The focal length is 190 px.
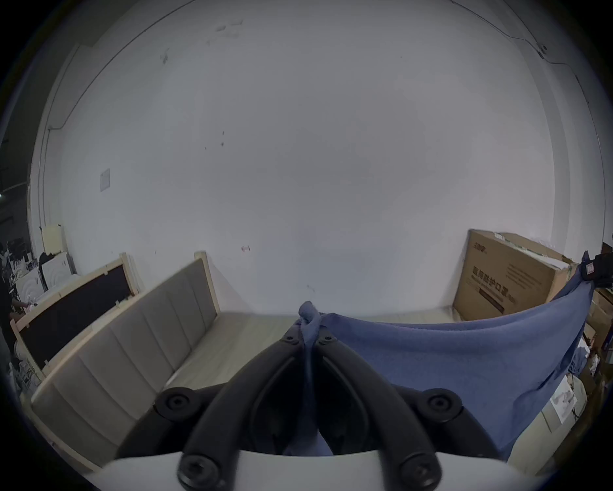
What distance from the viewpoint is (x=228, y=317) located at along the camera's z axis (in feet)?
3.243

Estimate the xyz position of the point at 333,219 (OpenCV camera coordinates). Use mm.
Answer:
(123, -122, 854)

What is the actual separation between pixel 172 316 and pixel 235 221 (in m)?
0.545

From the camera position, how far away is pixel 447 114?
2.053 ft

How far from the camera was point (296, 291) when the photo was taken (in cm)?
97.9

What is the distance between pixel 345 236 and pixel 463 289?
0.818 meters

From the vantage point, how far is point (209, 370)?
0.601m

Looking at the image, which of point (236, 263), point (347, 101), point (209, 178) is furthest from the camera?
point (236, 263)

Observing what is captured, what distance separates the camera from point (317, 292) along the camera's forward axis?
97.0 cm

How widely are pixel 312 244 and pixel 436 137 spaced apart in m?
0.848

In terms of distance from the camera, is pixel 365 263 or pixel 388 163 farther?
pixel 365 263

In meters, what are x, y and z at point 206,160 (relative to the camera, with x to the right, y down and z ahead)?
(-0.519, -0.439, 0.816)

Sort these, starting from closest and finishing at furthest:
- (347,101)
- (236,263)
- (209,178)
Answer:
(347,101)
(209,178)
(236,263)

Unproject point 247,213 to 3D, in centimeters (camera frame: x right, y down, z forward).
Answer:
(-29.1, -15.7, 88.1)

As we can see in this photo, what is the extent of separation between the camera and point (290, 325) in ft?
3.003

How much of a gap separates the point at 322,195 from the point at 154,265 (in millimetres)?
1235

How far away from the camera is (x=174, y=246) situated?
38.35 inches

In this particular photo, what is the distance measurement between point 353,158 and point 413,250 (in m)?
0.550

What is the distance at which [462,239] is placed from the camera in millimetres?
813

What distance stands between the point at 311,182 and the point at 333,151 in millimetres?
177

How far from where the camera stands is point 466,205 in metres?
0.757

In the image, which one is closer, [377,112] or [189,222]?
[377,112]

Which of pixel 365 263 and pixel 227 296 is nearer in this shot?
pixel 365 263
